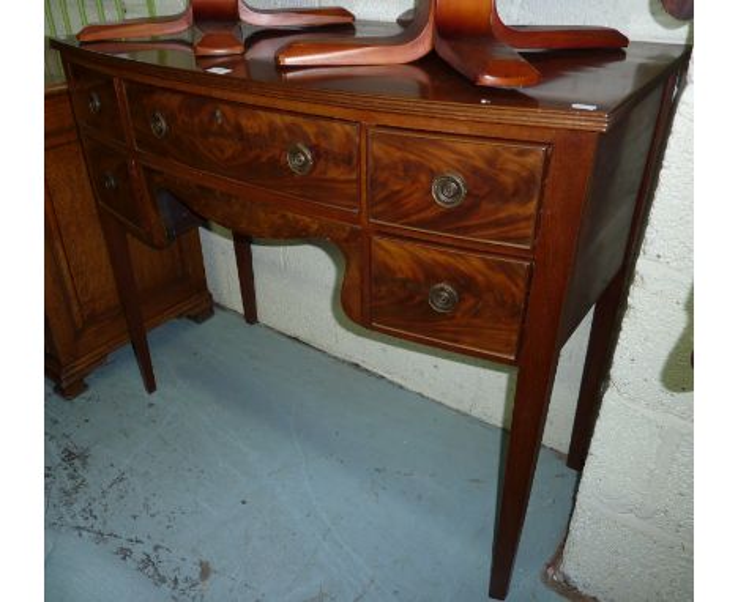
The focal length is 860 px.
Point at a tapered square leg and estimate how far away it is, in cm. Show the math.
Location: (596, 369)
Edges: (573, 468), (620, 273)
Span in the image = √((620 - 573)² + (468 - 273)²) = 201 px
Physical span ≈ 40.4 cm
Distance from the camera = focal length × physical span / span in the image = 860 × 40.4 / 201 = 172.9 cm
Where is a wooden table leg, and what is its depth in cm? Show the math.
Location: (617, 290)
Edges: (570, 467), (680, 73)
Span in the image = √((680 - 570)² + (467 - 73)²) = 409 px
Physical span ≈ 81.0 cm
Distance from the camera = focal length × physical span / span in the image = 860 × 81.0 / 409 = 170.3 cm
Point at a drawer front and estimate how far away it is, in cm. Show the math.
Location: (251, 144)
Edges: (131, 111), (357, 172)
Span in the image = √((357 - 131)² + (172 - 111)²) = 234 px
Physical span ≈ 37.9 cm
Distance from the camera = focal length × physical span / span in the image = 860 × 37.9 / 234 = 139.3 cm
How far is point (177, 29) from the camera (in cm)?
168.4
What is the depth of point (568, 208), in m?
1.183
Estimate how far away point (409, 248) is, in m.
1.315
